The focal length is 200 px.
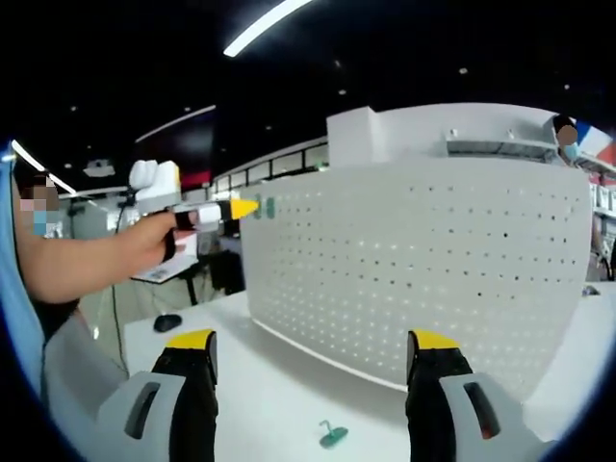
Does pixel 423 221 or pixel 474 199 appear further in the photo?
pixel 423 221

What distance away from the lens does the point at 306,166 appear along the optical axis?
412.6 centimetres

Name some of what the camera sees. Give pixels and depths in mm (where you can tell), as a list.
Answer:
- black mouse [166,322]: 436 mm
- loose green hook [332,435]
- mounted hooks [269,207]: 425 mm

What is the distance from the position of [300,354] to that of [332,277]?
207 mm

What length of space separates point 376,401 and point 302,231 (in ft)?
1.098

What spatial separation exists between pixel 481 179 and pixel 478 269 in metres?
0.110

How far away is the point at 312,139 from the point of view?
367.1 centimetres

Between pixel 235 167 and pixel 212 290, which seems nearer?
pixel 212 290

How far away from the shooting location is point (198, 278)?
9.543 feet

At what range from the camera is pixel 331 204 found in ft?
1.060

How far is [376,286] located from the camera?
11.29 inches

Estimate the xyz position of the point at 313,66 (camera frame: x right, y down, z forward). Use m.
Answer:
(0.016, -1.966, 1.734)

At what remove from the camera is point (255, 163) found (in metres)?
4.896

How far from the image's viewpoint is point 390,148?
247.5 centimetres

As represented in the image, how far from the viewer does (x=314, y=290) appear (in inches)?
14.58

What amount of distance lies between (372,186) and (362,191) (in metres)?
0.018

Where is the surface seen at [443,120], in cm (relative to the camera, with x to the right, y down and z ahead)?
(166.9, -149.2, 188.0)

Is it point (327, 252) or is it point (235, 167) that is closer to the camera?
point (327, 252)
